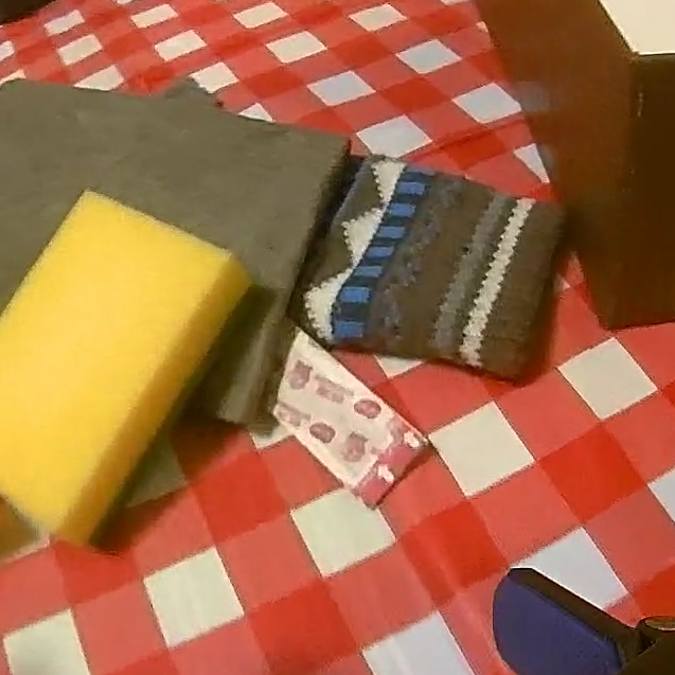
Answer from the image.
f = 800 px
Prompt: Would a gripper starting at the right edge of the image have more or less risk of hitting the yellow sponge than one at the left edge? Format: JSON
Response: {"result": "less"}

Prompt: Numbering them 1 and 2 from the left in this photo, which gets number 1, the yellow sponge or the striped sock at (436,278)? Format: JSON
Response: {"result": "the yellow sponge"}

